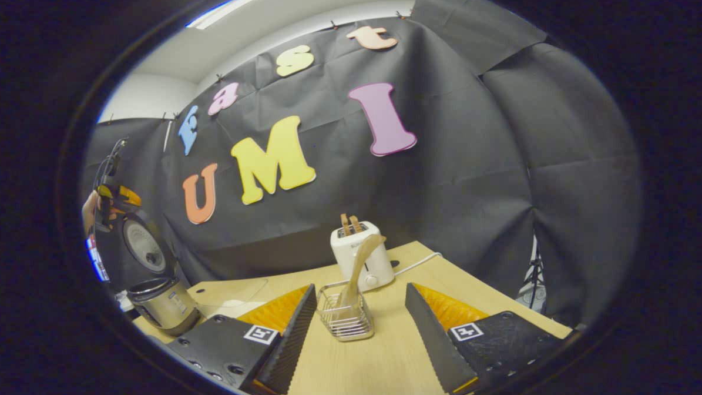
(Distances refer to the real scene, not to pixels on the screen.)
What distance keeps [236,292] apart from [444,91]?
1184mm

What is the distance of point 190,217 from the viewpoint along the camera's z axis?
79.1 centimetres

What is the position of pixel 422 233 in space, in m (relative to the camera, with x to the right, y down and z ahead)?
(0.270, 0.149, 0.681)

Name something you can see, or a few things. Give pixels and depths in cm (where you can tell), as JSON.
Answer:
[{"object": "clear container", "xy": [229, 293]}, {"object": "wooden spoon", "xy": [358, 267], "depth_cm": 25.0}, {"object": "wire chopstick holder", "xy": [346, 319]}]

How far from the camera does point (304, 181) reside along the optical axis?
0.674 m

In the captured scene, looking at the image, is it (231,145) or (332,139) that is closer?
(332,139)

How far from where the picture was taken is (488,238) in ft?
1.778

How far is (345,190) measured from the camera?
65.5 cm

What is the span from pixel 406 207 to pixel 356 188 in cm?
19.0

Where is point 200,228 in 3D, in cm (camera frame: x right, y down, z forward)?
(-80.1, 16.0, 77.8)

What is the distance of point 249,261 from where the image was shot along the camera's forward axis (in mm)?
751

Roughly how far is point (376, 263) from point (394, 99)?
599mm

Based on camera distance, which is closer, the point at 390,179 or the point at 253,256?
the point at 390,179

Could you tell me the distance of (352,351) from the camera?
0.689 ft

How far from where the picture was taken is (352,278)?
0.824 feet

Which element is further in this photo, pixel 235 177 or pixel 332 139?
pixel 235 177

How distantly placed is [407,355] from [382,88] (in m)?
0.813

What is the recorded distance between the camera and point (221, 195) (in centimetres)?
76.1
